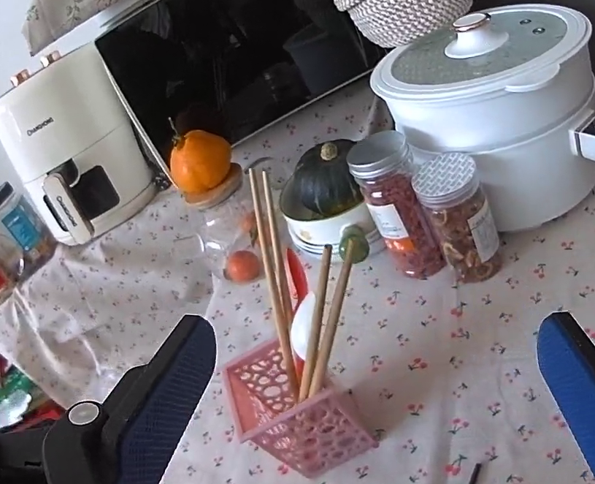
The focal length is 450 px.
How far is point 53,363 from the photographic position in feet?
2.526

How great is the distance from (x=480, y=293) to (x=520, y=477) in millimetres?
186

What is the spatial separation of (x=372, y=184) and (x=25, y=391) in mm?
831

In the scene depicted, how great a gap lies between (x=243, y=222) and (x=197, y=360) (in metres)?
0.471

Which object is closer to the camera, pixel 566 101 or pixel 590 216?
pixel 566 101

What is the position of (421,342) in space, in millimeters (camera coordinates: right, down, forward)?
(110, 93, 392)

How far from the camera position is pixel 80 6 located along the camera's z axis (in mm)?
457

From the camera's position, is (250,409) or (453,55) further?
(453,55)

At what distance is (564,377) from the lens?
88 mm

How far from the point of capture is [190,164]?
0.512 meters

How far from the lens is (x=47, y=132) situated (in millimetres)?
612

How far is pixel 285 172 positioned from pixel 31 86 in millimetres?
426

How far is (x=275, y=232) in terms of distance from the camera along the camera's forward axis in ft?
1.032

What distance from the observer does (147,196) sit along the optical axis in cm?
73.2

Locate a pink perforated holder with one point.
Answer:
(296, 407)

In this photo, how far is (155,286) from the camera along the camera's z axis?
2.441 ft

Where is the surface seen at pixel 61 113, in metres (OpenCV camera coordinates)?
(-0.373, -0.183, 0.610)

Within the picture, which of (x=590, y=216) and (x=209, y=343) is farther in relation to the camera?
(x=590, y=216)
